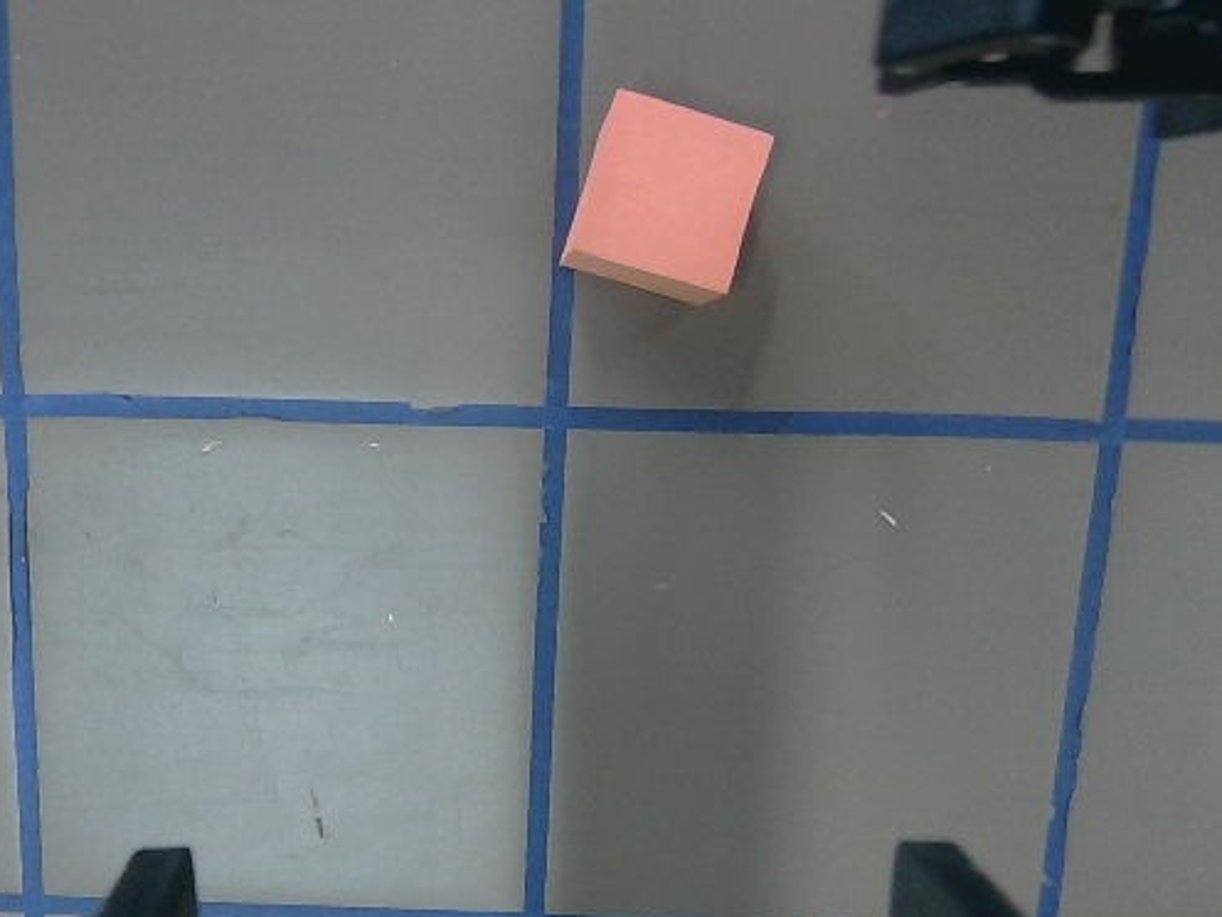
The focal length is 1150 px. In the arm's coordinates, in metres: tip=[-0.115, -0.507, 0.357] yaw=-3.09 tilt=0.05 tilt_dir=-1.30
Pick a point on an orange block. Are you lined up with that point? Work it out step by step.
Orange block: pixel (676, 171)
Spot straight below the gripper: (511, 545)
Gap right in the picture ≈ 0.062 m
Gap up in the picture ≈ 0.146 m
Picture right, in the arm's axes = (cos(yaw), sin(yaw)) = (cos(-3.09), sin(-3.09)) = (-0.999, -0.052)
Picture up, in the arm's axes = (-sin(yaw), cos(yaw)) = (0.052, -0.999)
Move = gap right × picture right + gap up × picture up = 0.062 × (-0.999, -0.052) + 0.146 × (0.052, -0.999) = (-0.054, -0.149) m
Target = tip + move = (-0.115, -0.507) + (-0.054, -0.149) = (-0.169, -0.656) m
Length of the move = √((-0.054)² + (-0.149)²) = 0.158 m
Lined up (within 0.02 m)? 0.158 ≥ 0.02, so no
